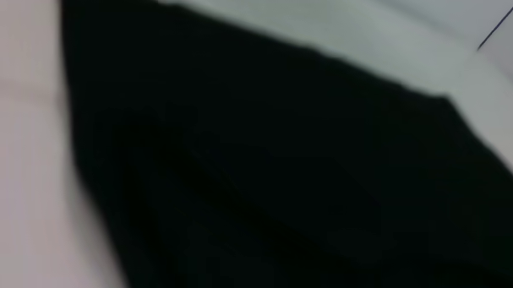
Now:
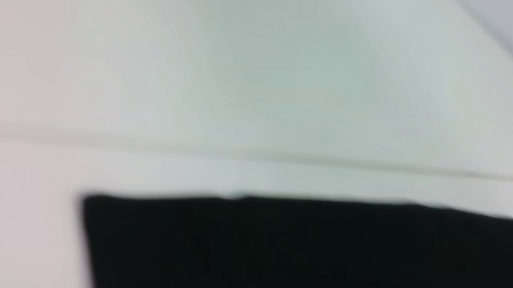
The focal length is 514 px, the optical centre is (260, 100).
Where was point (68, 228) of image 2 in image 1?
[55, 187]
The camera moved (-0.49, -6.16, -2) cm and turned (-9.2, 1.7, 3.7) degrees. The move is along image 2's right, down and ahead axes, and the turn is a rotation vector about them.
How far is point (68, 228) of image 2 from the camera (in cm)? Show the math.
In image 1: (55, 187)
Lens distortion: small
With the camera's turn undone = (55, 187) rotated by (9.2, -1.7, -3.7) degrees = (44, 118)
Parallax in y = 118 - 228 = -110 px
Pixels from centre = 118 - 100 = 18 px
Depth = (focal length * move down - pixels from centre * move ahead) / parallax = (514 * (-6.16) - 18 * (-2)) / (-110) = (-3166.24 - (-36)) / (-110) = -3130.24 / (-110) = 28.5 cm
